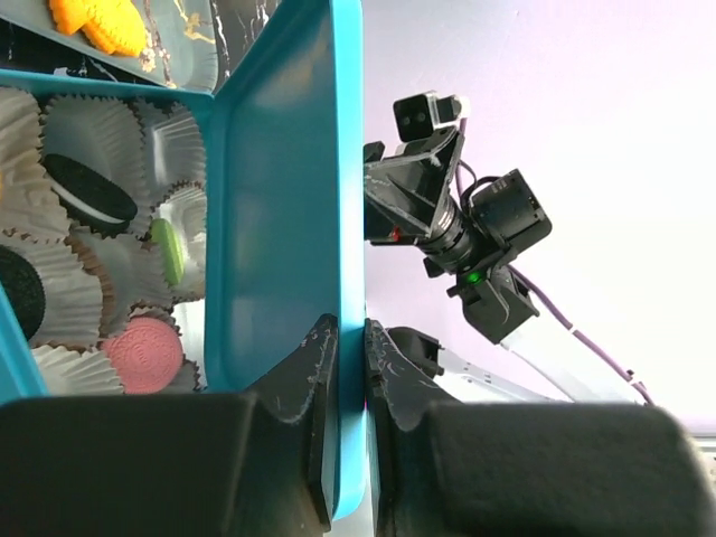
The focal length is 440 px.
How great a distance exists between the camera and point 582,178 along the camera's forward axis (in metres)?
0.741

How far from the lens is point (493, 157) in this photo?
0.762 m

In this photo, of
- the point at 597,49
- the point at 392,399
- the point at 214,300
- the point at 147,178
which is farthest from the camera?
the point at 597,49

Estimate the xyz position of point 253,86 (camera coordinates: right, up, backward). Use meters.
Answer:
(-0.056, 0.099, -0.230)

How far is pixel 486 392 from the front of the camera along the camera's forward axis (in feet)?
1.699

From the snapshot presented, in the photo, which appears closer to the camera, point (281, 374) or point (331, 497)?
point (281, 374)

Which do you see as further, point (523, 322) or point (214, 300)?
point (523, 322)

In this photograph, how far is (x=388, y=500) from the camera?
7.1 cm

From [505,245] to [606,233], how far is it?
1.475 ft

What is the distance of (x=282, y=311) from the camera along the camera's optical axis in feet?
0.606

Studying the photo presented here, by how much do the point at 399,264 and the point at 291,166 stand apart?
25.99 inches

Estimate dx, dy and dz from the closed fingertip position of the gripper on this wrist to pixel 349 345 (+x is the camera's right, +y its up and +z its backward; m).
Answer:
(-0.001, -0.003, 0.017)

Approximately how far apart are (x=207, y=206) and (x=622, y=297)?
0.745 m

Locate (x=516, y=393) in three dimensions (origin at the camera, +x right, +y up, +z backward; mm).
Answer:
(192, -147, -531)

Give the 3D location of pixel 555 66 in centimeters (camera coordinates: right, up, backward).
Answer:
(32.7, 34.5, -72.2)

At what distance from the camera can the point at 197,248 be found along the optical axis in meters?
0.305

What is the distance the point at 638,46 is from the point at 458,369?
608 mm

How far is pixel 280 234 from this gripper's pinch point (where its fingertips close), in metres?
0.062

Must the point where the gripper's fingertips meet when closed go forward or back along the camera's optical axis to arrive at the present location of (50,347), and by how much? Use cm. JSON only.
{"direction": "forward", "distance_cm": 3.4}

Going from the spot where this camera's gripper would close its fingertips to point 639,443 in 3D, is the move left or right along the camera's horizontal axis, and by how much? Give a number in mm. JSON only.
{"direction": "right", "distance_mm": 23}

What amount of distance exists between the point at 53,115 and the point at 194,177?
3.68 inches

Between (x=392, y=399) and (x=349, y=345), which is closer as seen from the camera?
(x=392, y=399)

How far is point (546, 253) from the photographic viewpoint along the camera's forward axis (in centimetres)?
77.2

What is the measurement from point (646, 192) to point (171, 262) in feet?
2.497

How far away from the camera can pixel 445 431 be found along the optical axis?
4.0cm

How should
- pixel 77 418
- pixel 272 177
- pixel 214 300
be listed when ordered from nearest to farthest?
pixel 77 418, pixel 272 177, pixel 214 300

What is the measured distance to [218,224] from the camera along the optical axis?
27.7 cm
